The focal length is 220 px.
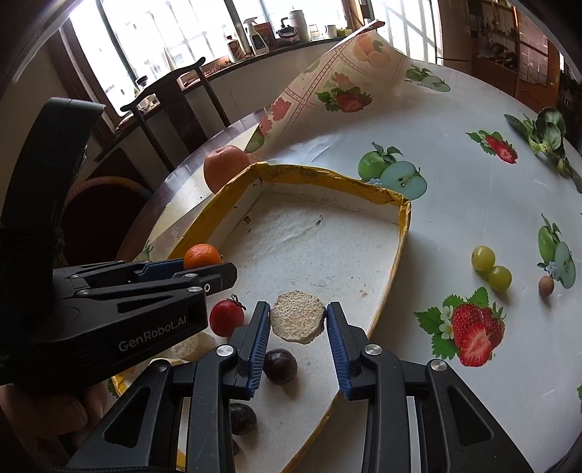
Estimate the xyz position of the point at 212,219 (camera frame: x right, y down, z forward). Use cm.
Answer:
(-9.1, -3.4, 23.1)

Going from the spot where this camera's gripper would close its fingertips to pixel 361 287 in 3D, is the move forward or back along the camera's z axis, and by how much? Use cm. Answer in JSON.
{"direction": "forward", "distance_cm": 5.7}

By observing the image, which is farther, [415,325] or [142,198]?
[142,198]

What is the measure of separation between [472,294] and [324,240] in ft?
0.516

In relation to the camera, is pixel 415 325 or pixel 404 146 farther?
pixel 404 146

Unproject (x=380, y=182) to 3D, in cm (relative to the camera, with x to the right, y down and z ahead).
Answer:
(9.9, -8.1, 24.5)

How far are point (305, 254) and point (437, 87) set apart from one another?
0.389 m

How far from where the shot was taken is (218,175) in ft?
0.898

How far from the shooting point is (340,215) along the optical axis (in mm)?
233

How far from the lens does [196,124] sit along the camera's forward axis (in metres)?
0.881

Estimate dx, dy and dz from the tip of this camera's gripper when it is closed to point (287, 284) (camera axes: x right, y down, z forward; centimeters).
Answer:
(-0.9, -0.5, 7.7)

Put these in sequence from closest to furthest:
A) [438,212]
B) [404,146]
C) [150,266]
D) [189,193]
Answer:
[150,266]
[438,212]
[404,146]
[189,193]

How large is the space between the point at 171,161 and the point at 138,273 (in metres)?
1.082

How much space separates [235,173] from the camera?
27.8cm

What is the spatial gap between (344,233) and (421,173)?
0.127 meters

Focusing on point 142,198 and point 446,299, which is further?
point 142,198

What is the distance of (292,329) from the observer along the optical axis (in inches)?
4.44

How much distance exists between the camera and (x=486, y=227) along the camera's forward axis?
0.581 feet

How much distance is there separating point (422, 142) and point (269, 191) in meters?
0.218

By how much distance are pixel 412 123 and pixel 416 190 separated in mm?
125

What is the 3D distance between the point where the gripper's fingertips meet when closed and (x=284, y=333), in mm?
20

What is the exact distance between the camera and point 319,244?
0.222m

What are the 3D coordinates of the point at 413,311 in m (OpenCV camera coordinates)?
(0.098, 0.051, 0.165)

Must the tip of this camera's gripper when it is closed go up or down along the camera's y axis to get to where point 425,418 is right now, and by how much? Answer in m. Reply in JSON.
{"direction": "down", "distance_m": 0.022}

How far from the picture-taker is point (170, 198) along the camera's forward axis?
1.388 feet

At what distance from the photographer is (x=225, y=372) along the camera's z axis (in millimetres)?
72

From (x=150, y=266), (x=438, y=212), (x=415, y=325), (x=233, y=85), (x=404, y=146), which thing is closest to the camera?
(x=150, y=266)
